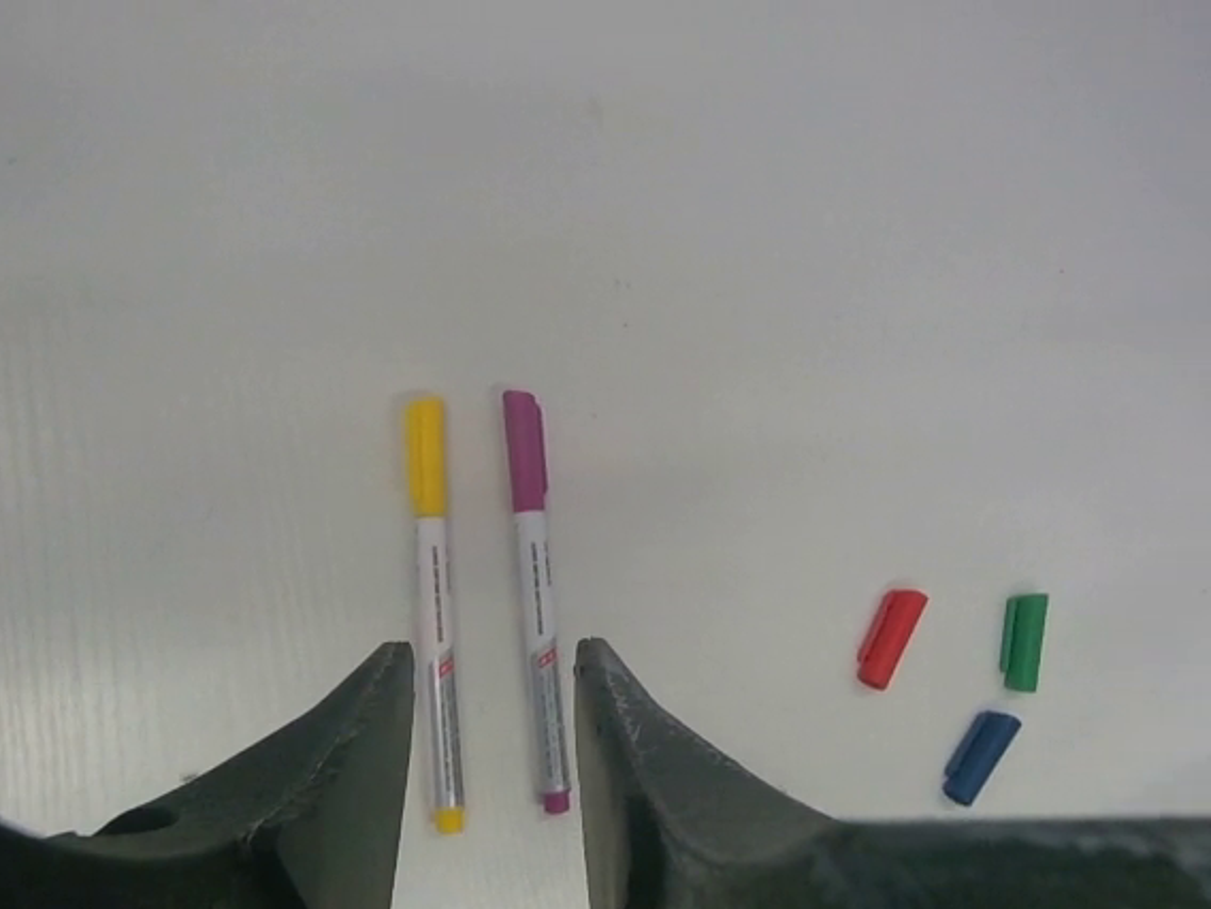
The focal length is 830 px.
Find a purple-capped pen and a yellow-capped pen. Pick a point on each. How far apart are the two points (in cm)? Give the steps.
Purple-capped pen: pixel (521, 406), depth ≈ 28.2 cm
Yellow-capped pen: pixel (427, 410), depth ≈ 27.2 cm
Difference across the image ≈ 3.1 cm
Depth difference = 28.2 − 27.2 = 1.0 cm
Distance = √(difference across the image² + depth difference²) = √(3.1² + 1.0²) = 3.3 cm
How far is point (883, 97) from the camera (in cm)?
36.3
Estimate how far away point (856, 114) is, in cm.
35.7
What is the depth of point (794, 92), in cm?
34.8
